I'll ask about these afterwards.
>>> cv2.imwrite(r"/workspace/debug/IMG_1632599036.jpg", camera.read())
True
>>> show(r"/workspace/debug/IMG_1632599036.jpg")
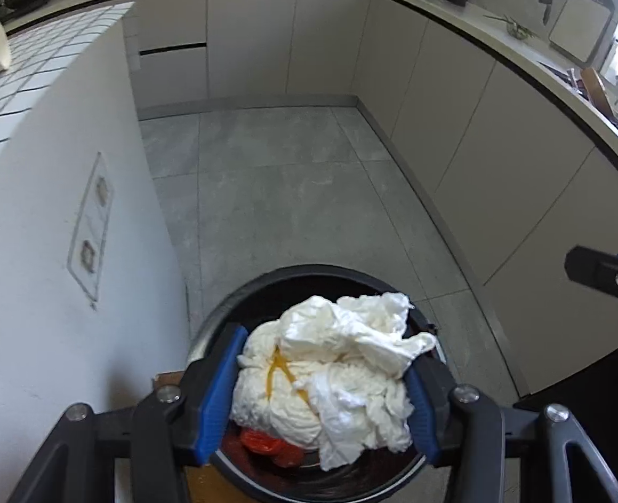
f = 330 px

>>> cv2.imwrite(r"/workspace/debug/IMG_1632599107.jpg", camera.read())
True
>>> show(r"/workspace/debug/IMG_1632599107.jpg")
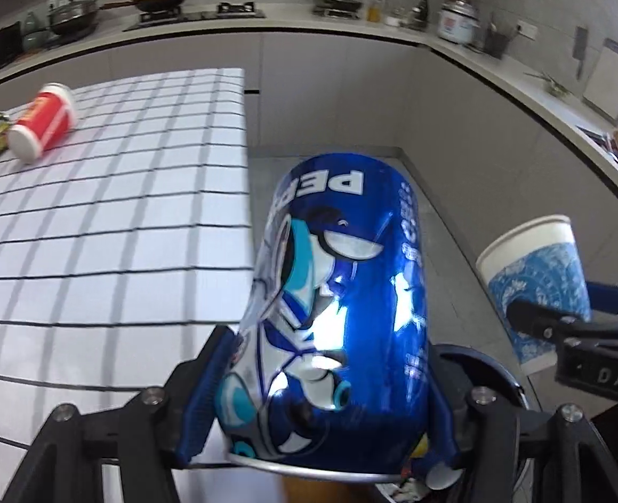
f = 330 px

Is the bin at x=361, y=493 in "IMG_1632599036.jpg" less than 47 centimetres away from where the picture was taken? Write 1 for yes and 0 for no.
1

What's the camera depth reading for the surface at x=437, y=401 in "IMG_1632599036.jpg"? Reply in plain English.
The z-distance from the camera to the surface at x=437, y=401 in "IMG_1632599036.jpg" is 7.5 centimetres.

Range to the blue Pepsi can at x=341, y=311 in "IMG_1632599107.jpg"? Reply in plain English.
The distance between the camera and the blue Pepsi can at x=341, y=311 in "IMG_1632599107.jpg" comes out to 8.7 centimetres.

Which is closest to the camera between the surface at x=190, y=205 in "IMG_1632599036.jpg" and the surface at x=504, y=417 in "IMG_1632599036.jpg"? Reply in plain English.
From the camera's viewpoint, the closer of the surface at x=190, y=205 in "IMG_1632599036.jpg" and the surface at x=504, y=417 in "IMG_1632599036.jpg" is the surface at x=504, y=417 in "IMG_1632599036.jpg".

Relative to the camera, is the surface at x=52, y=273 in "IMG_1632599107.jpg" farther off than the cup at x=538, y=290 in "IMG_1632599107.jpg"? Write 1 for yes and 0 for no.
1

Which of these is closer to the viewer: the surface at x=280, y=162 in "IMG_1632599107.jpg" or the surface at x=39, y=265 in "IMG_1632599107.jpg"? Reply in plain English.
Of the surface at x=39, y=265 in "IMG_1632599107.jpg" and the surface at x=280, y=162 in "IMG_1632599107.jpg", the one nearer the lens is the surface at x=39, y=265 in "IMG_1632599107.jpg".

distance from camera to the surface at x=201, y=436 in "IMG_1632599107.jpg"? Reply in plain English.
The z-distance from the camera to the surface at x=201, y=436 in "IMG_1632599107.jpg" is 7.6 centimetres.

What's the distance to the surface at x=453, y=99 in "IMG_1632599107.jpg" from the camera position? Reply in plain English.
The range from the camera to the surface at x=453, y=99 in "IMG_1632599107.jpg" is 130.1 centimetres.

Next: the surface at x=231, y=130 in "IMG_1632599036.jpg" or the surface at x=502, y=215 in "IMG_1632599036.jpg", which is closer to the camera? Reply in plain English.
The nearer to the camera, of the surface at x=231, y=130 in "IMG_1632599036.jpg" and the surface at x=502, y=215 in "IMG_1632599036.jpg", is the surface at x=502, y=215 in "IMG_1632599036.jpg".

